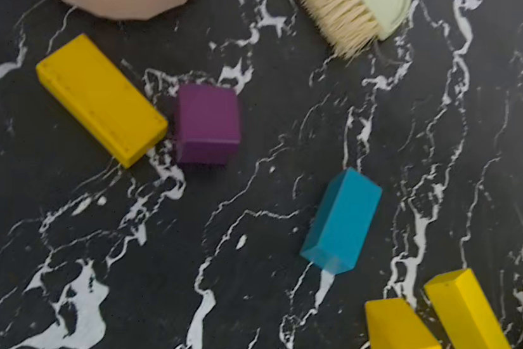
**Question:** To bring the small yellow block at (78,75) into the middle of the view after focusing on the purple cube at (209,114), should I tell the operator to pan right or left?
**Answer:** left

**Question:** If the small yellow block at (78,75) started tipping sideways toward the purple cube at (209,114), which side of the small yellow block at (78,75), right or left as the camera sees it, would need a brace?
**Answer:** right

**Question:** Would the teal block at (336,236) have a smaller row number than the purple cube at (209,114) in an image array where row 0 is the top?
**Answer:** no

